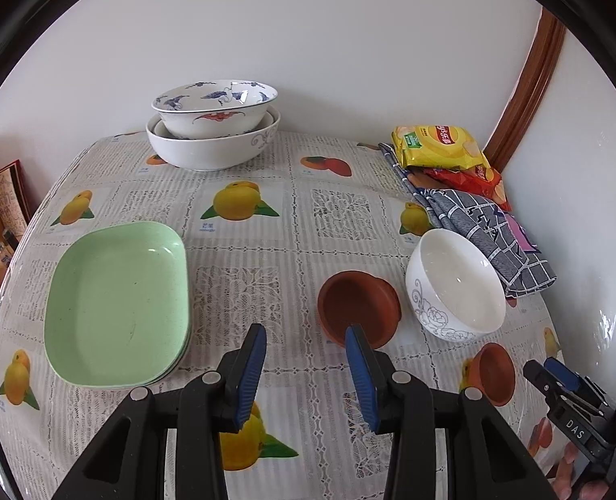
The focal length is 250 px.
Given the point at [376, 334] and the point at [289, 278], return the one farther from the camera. The point at [289, 278]
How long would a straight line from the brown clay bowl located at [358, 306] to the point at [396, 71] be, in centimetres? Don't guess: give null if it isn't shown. 46.2 cm
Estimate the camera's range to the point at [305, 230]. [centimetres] 27.9 cm
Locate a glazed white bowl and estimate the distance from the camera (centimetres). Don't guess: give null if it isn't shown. [455, 286], 24.4 cm
